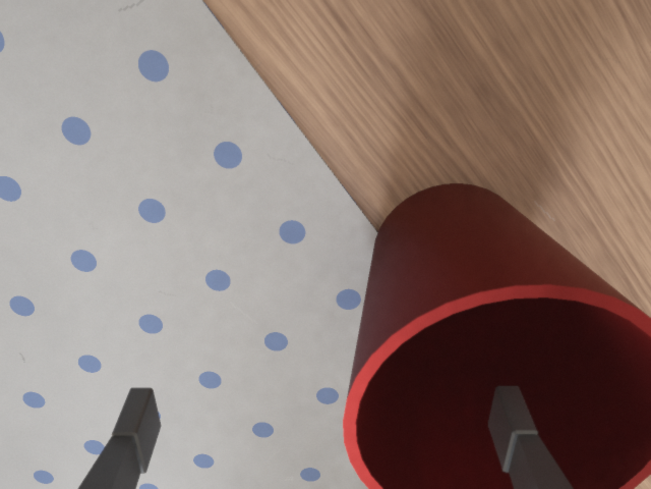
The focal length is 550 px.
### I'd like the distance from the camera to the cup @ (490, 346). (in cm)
18.9 cm

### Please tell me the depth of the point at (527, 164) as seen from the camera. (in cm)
18.3 cm

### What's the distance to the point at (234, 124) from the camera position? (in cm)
17.8 cm

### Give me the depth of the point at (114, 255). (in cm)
20.2 cm

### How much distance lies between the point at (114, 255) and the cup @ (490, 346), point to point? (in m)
0.139 m

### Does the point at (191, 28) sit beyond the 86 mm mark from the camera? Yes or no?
yes

